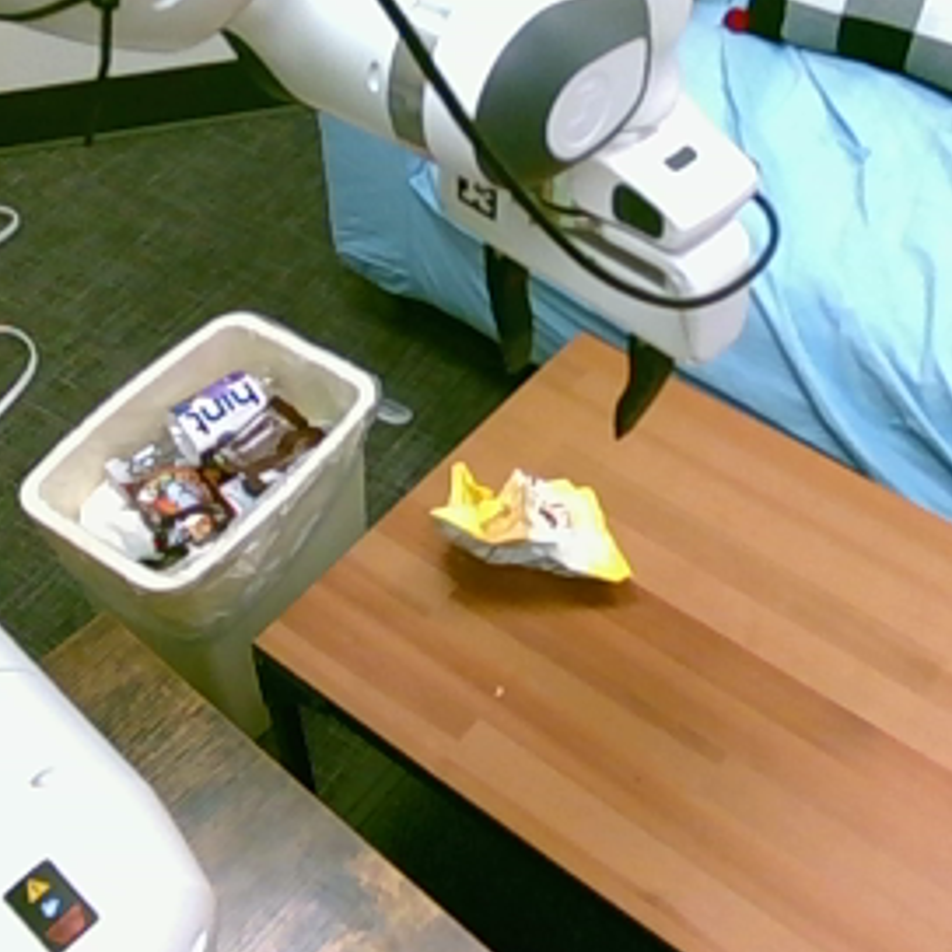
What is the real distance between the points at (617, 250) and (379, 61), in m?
0.195
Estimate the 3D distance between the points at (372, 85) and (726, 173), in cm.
19.3
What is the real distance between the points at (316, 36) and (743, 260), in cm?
25.2
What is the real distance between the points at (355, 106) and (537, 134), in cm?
9.5
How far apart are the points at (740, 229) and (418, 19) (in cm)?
21.6
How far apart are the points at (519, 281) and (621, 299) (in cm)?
9.3
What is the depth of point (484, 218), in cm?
81.4
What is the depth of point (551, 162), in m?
0.609
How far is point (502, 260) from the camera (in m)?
0.835
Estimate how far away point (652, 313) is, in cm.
74.6
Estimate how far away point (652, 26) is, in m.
0.618
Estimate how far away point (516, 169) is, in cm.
60.8
